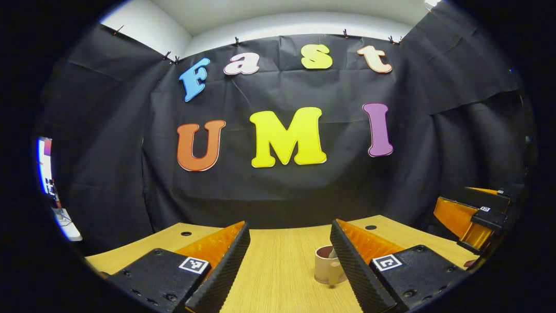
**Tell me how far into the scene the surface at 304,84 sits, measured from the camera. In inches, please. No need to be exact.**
21 inches.

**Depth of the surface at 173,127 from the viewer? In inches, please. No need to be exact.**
23 inches.

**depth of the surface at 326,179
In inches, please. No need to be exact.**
21 inches.

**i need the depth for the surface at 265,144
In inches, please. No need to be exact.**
21 inches.

